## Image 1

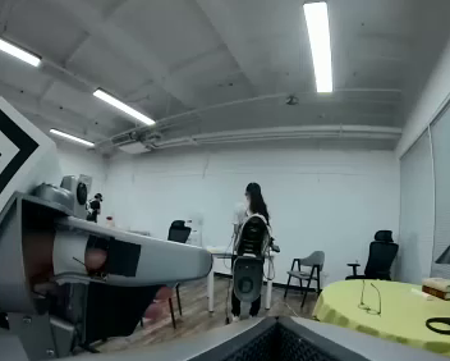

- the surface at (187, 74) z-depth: 3.6 metres.
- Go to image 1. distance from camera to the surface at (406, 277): 1.5 metres.
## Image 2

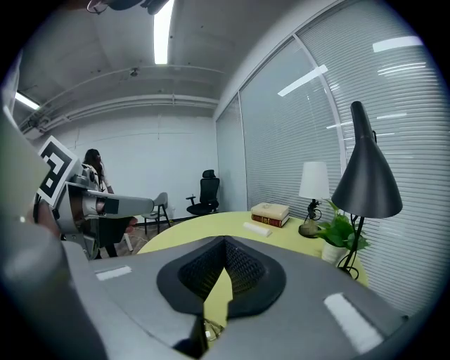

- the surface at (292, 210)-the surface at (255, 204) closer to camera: The surface at (292, 210).
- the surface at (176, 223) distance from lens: 2.2 metres.
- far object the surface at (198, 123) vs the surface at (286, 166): The surface at (198, 123).
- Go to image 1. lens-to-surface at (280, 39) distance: 2.5 metres.
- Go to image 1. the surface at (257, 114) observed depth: 3.9 metres.
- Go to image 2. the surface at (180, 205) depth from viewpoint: 2.4 metres.
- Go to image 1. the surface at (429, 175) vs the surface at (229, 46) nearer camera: The surface at (429, 175).
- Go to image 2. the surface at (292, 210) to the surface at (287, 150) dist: 0.5 metres.
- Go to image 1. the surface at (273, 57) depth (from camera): 2.9 metres.
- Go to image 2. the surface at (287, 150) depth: 0.8 metres.
